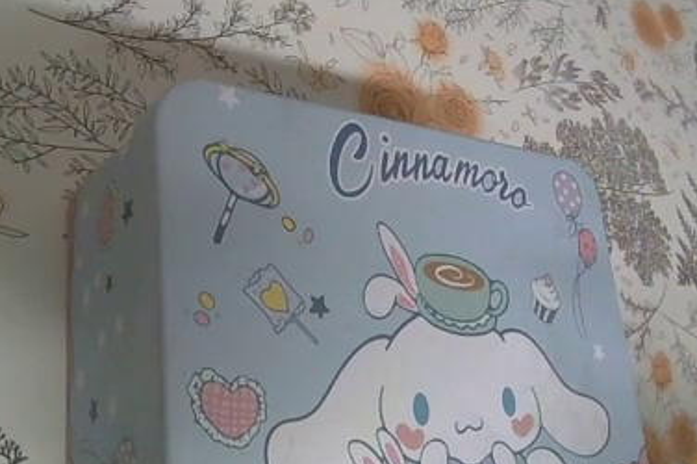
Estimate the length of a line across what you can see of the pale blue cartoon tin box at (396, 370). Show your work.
Real span ~ 18.2 cm
Edges: (71, 370), (631, 370)
Span in pixels = 631 - 71 = 560 px
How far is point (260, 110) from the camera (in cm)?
18.5
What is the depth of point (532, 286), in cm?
22.9
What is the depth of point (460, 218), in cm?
21.7
